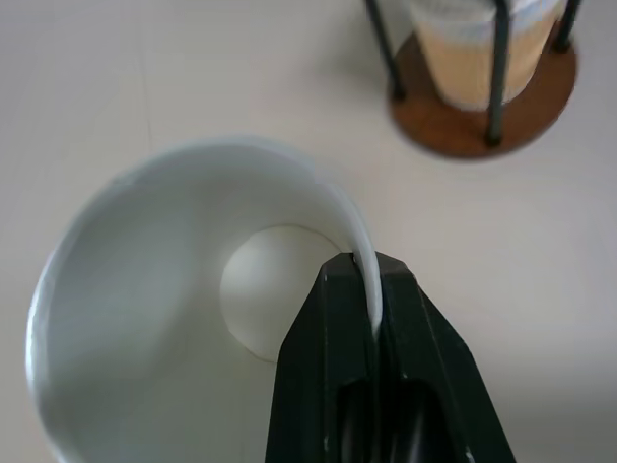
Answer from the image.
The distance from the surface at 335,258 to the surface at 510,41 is 147 millimetres.
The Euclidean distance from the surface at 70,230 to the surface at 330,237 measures 71 millimetres.
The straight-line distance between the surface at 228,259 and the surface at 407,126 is 156 millimetres.
